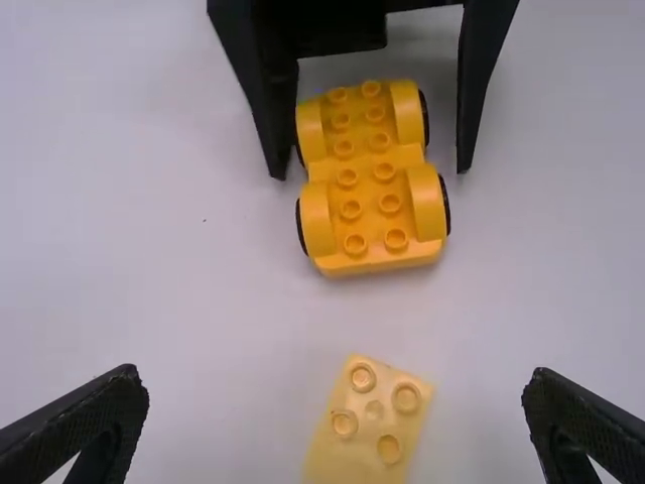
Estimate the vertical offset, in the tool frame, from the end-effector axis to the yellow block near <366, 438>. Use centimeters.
You'd move 4.0 cm down.
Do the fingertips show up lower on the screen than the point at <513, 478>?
No.
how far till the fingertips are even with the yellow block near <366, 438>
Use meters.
Close to 0.017 m.
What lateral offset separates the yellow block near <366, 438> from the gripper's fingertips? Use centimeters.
Approximately 1.1 cm to the right.
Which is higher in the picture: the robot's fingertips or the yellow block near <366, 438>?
The robot's fingertips are higher in the picture.
